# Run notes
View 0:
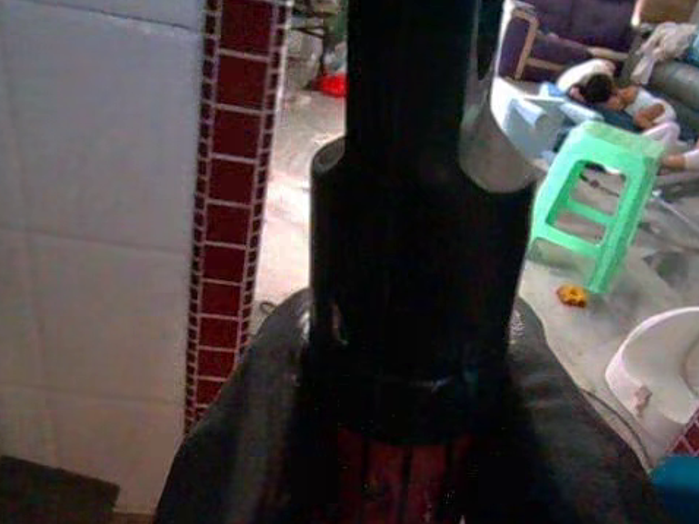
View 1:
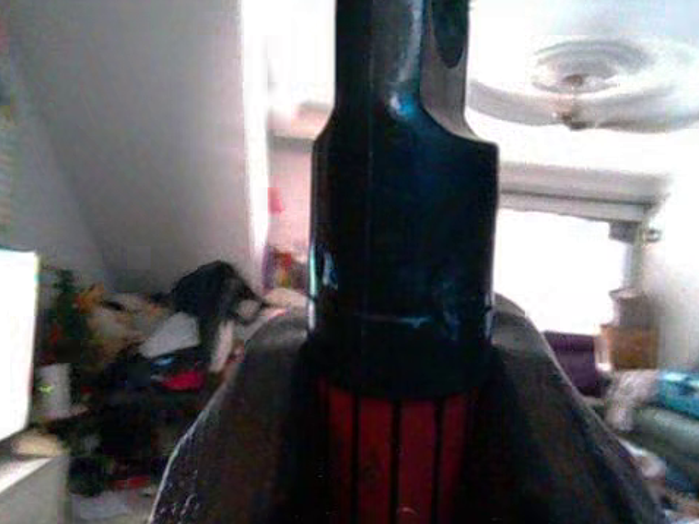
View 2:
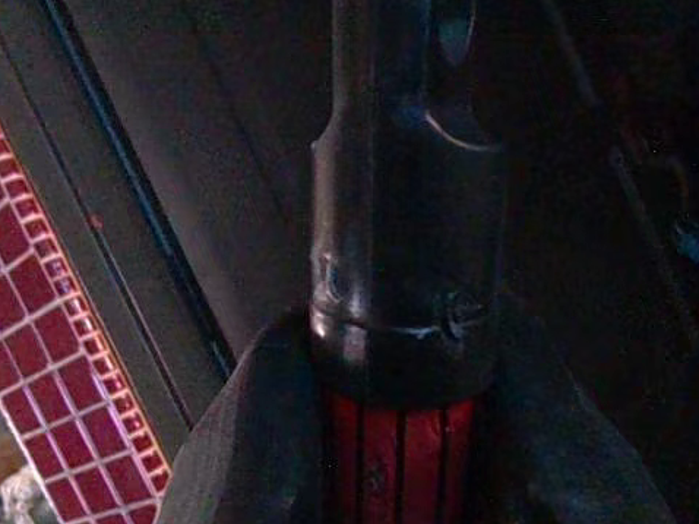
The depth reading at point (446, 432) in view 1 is 68 mm.
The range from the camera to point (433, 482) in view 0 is 70 mm.
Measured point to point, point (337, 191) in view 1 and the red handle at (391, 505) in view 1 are 38 mm apart.
